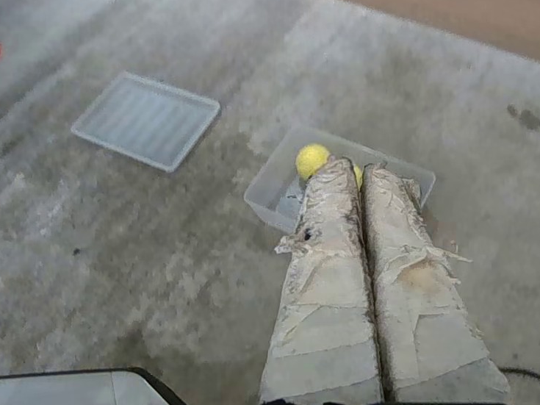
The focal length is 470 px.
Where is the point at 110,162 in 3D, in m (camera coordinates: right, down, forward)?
(-0.314, -0.080, 0.977)

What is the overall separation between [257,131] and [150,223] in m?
0.271

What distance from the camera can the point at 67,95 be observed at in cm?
110.5

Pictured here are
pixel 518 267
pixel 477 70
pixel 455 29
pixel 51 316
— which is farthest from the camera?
pixel 455 29

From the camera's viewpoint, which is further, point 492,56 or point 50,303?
point 492,56

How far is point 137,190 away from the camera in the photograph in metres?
0.926

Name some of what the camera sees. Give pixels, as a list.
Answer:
- box (266, 198)

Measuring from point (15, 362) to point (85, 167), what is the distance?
0.376 m

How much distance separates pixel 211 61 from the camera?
108.4 cm

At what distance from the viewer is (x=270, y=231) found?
32.54 inches

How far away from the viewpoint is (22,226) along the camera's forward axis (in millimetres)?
932

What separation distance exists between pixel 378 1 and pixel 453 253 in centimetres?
66.6

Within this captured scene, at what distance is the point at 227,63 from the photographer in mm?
1069

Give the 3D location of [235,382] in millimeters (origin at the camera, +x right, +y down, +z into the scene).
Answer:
(-50, 266, 704)

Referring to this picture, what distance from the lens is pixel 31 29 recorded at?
1268 mm

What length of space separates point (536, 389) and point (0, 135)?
3.685 feet

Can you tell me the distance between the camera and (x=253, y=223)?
0.841 m

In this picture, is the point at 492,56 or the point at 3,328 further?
the point at 492,56
